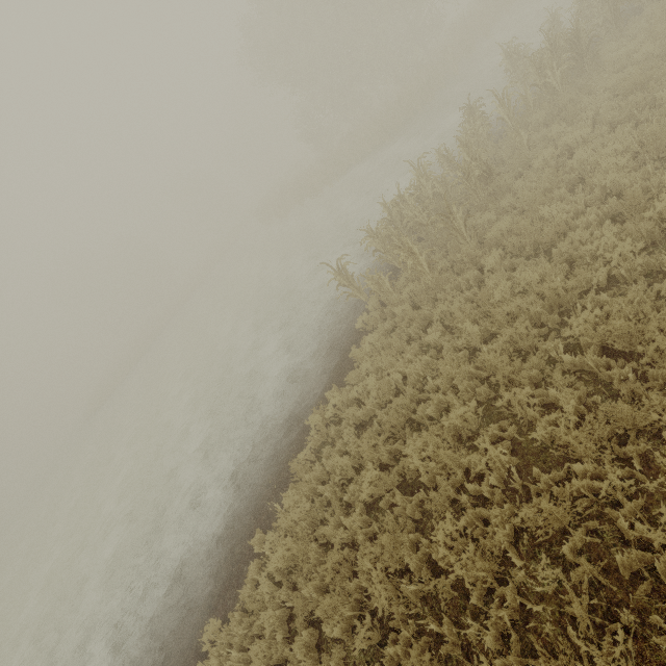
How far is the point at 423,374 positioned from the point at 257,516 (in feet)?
18.1

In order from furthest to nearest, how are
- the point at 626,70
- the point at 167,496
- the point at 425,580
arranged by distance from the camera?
the point at 167,496, the point at 626,70, the point at 425,580

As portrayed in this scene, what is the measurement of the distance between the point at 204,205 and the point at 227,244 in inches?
598

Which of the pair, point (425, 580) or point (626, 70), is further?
point (626, 70)

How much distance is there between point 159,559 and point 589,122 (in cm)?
1730

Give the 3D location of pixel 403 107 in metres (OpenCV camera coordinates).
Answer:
(4.99, -16.02, 23.67)

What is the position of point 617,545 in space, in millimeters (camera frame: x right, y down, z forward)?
(3235, 2419, 3785)

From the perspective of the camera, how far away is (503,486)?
16.0 ft

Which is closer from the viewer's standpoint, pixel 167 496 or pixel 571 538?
pixel 571 538

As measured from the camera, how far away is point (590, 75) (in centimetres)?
994

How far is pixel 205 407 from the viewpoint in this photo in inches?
631

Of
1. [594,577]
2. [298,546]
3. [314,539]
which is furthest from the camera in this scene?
[314,539]

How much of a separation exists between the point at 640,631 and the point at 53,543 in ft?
87.9

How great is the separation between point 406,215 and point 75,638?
57.6 ft

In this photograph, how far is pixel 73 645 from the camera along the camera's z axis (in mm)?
10750

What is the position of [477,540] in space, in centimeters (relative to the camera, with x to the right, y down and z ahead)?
(206, 296, 475)

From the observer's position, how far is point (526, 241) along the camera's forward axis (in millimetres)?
7414

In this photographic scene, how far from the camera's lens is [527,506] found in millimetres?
4402

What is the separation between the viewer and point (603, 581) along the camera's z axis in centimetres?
357

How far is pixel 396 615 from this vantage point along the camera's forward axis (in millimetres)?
4629

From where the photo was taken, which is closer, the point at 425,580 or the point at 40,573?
the point at 425,580
